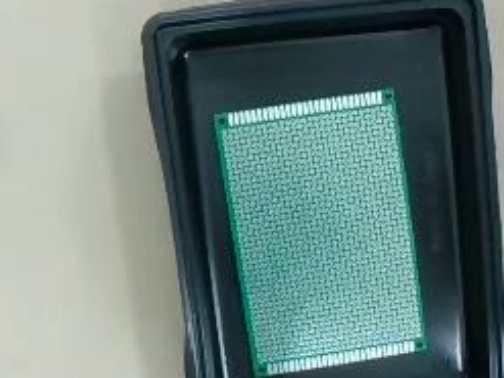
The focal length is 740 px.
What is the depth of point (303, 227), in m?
0.323
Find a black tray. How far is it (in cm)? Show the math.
Location: (407, 39)
Edges: (176, 239), (496, 199)
Apparent size = √((496 - 176)² + (239 - 199)²) = 322 px
True size ≈ 13.3 cm
Distance = focal length · true size / apparent size = 740 · 13.3 / 322 = 30.6 cm
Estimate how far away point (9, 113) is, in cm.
32.0
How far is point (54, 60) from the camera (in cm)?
31.7
